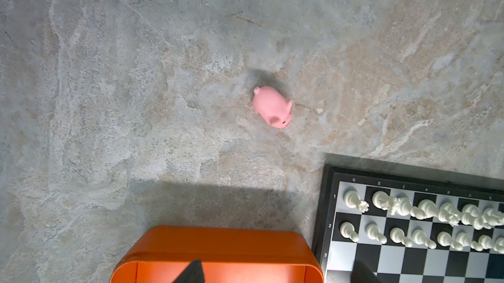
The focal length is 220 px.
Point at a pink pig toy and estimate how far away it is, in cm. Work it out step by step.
Position in the image: (273, 106)
Endpoints: (254, 95), (291, 119)
Apparent span = sqrt((291 - 254)^2 + (119 - 95)^2) = 44 px
Physical span: about 4.5 cm
Depth = focal length * physical span / apparent span = 220 * 4.5 / 44 = 22.5 cm
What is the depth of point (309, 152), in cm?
25.6
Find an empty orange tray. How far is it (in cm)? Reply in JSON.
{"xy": [212, 241], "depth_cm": 21.5}
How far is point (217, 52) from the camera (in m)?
0.23
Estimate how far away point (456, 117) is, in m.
0.28
